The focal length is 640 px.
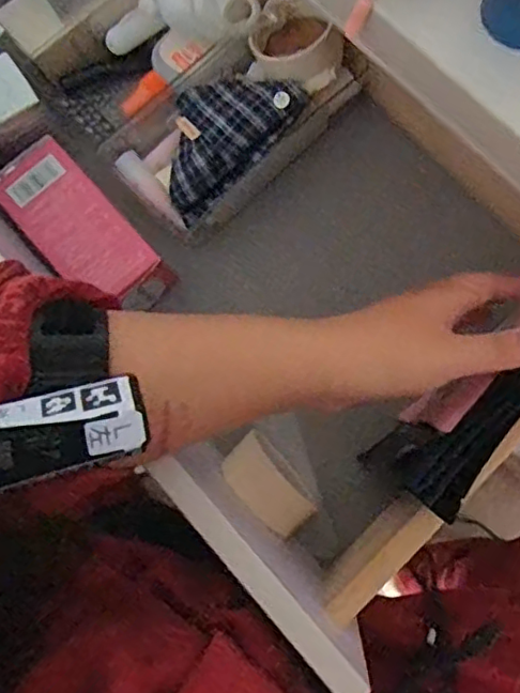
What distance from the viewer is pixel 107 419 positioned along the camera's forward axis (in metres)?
0.260

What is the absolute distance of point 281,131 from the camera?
18.08 inches

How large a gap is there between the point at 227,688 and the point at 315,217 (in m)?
0.347

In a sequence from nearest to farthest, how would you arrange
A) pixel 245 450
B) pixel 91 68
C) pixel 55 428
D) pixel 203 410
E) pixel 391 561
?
pixel 55 428, pixel 203 410, pixel 391 561, pixel 245 450, pixel 91 68

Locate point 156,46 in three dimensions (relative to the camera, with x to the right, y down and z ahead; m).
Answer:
(-0.086, -0.247, 0.509)

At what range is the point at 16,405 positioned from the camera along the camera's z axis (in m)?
0.266

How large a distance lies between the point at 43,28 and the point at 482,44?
0.352m

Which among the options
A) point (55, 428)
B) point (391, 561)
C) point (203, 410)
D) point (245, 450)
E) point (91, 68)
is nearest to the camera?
point (55, 428)

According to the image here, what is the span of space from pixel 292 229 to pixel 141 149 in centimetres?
14.0

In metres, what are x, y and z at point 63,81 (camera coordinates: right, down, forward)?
(-0.160, -0.216, 0.511)

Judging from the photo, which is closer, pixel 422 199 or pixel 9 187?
pixel 9 187

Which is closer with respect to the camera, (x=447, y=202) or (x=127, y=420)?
(x=127, y=420)

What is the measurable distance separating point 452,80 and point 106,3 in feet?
1.035

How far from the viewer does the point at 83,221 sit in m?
0.466

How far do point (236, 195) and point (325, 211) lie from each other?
3.28 inches

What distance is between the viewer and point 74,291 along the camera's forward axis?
0.320 m

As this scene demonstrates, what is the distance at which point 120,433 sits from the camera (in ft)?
0.860

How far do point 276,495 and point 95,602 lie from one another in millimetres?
142

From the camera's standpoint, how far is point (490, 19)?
1.000 ft

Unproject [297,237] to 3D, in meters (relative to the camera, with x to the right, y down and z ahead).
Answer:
(0.033, -0.094, 0.544)

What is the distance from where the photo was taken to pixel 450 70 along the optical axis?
12.58 inches

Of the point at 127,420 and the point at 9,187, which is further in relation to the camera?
the point at 9,187

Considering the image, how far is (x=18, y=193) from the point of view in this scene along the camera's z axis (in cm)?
46.5
